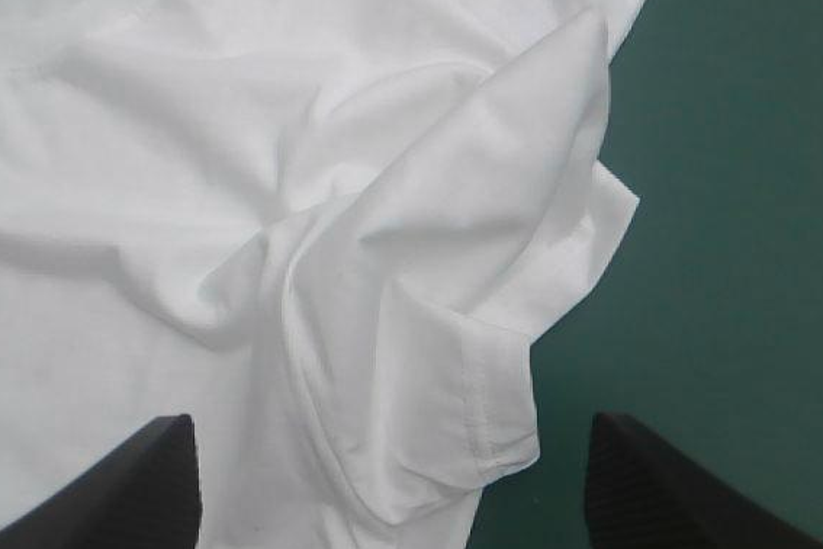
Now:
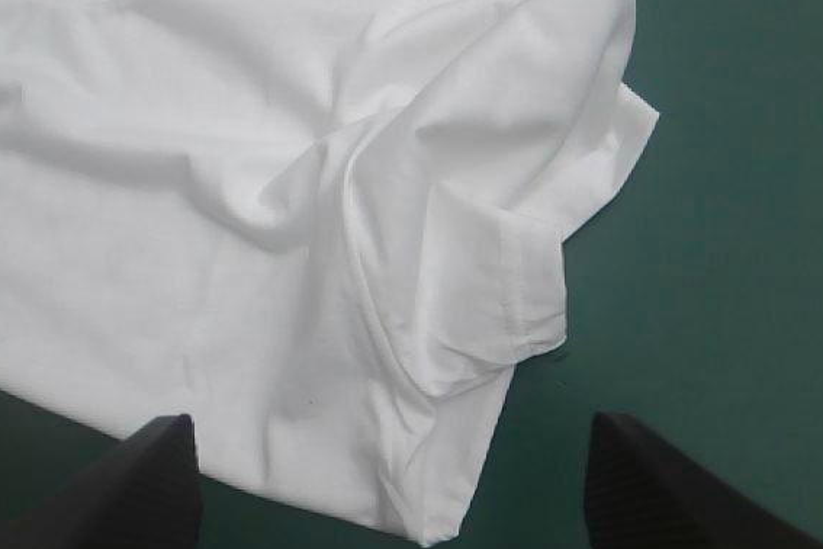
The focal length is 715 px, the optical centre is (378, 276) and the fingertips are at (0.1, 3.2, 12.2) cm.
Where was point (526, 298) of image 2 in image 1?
[491, 419]
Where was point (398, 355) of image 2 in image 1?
[351, 480]
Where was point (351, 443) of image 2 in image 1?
out of view
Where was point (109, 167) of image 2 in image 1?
[33, 256]
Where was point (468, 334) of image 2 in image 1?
[428, 456]
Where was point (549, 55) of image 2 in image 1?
[510, 148]
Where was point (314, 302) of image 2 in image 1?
[257, 418]
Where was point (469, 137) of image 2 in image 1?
[423, 238]
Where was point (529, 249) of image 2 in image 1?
[493, 365]
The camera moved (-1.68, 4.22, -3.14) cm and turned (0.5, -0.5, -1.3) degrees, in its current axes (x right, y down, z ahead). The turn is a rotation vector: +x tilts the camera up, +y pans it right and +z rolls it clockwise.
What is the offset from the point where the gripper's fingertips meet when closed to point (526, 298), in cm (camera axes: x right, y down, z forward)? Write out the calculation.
In image 1: (491, 419)
Lens distortion: small
Corrected for the turn = (491, 419) rotated by (-0.5, 0.5, 1.3) degrees = (494, 428)
Parallax in y = 428 - 298 = 130 px
Pixels from centre = 428 - 276 = 152 px
Depth = (focal length * move down - pixels from centre * move ahead) / parallax = (715 * 4.22 - 152 * (-3.14)) / 130 = (3017.3 - (-477.28)) / 130 = 3494.58 / 130 = 26.9 cm
Right of the camera = (x - centre x) * depth / focal length = (526 - 378) * 26.9 / 715 = 5.6 cm
Down from the camera = (y - centre y) * depth / focal length = (298 - 276) * 26.9 / 715 = 0.8 cm
Offset = (right, down, depth) - fingertips = (5.6, 0.8, 26.9) - (0.1, 3.2, 12.2) = (5.5, -2.4, 14.7) cm
Between the fingers? no
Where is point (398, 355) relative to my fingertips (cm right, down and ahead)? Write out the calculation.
In image 1: (351, 480)
Lens distortion: small
Corrected for the turn = (351, 480) rotated by (-0.5, 0.5, 1.3) degrees = (352, 486)
Parallax in y = 486 - 355 = 131 px
Pixels from centre = 486 - 276 = 210 px
Depth = (focal length * move down - pixels from centre * move ahead) / parallax = (715 * 4.22 - 210 * (-3.14)) / 131 = (3017.3 - (-659.4)) / 131 = 3676.7 / 131 = 28.1 cm
Right of the camera = (x - centre x) * depth / focal length = (398 - 378) * 28.1 / 715 = 0.8 cm
Down from the camera = (y - centre y) * depth / focal length = (355 - 276) * 28.1 / 715 = 3.1 cm
Offset = (right, down, depth) - fingertips = (0.8, 3.1, 28.1) - (0.1, 3.2, 12.2) = (0.7, -0.1, 15.9) cm
Between the fingers? no
